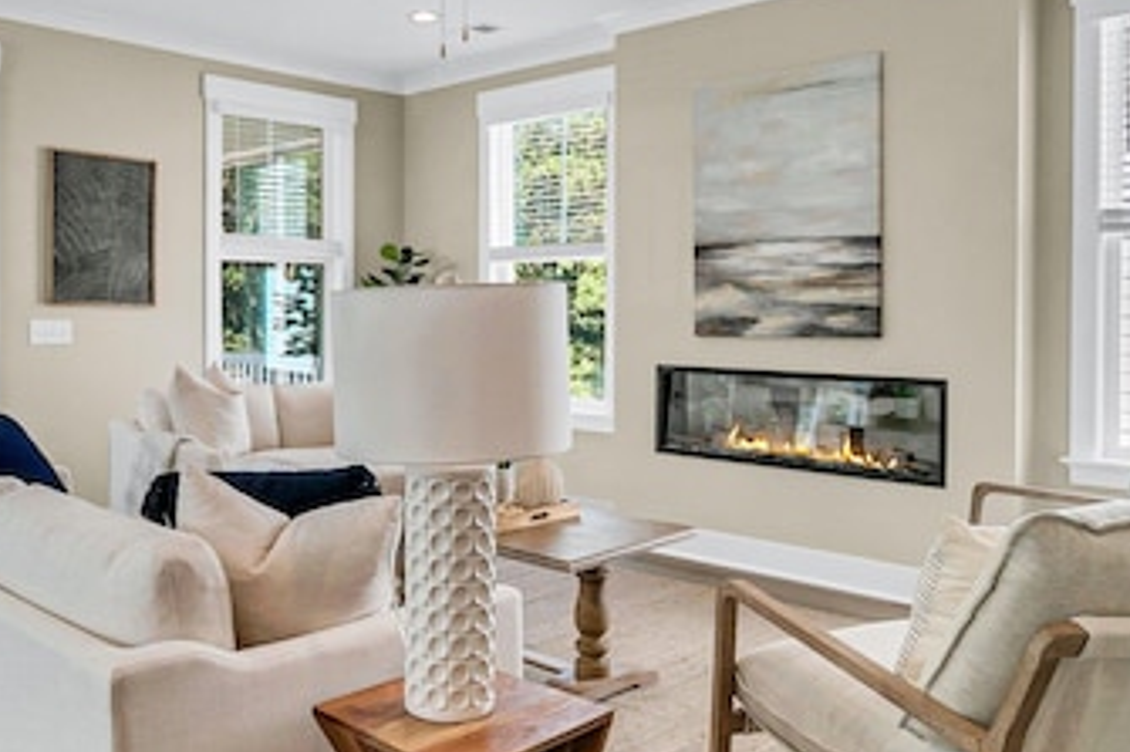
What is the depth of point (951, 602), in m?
1.86
